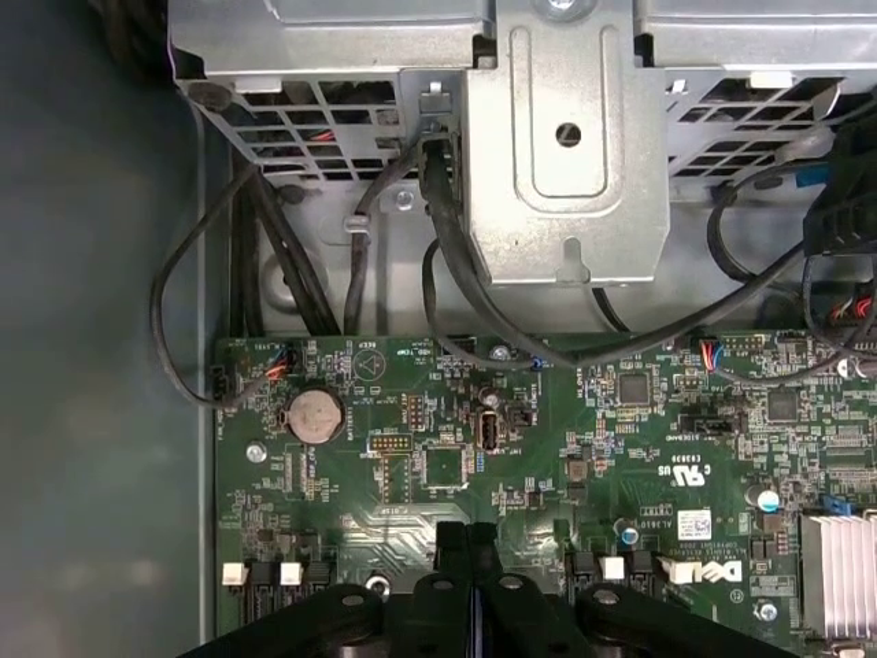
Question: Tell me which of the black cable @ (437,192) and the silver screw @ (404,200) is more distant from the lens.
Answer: The silver screw

